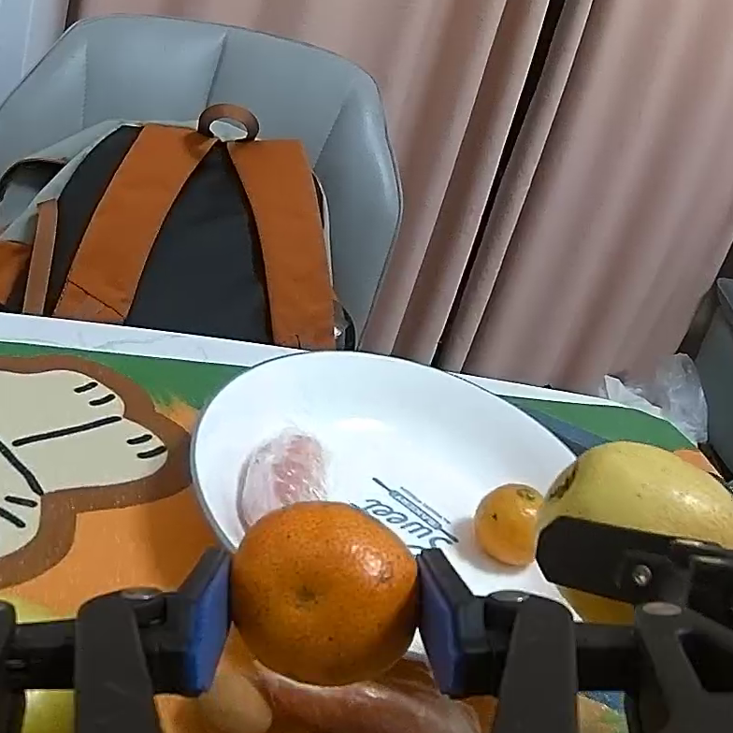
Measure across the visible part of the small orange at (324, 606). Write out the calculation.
Real size ≈ 3.7 cm
Endpoints: (324, 501), (324, 684)
Size in the image = 684 − 501 = 183 px
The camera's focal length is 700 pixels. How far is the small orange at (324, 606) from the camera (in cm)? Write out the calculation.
Depth = focal length × real size / size in the image = 700 × 3.7 / 183 = 14.2 cm
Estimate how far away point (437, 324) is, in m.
1.676
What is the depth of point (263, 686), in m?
0.220
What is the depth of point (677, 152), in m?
1.524
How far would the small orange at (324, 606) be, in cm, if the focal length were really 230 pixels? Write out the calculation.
Depth = focal length × real size / size in the image = 230 × 3.7 / 183 = 4.7 cm
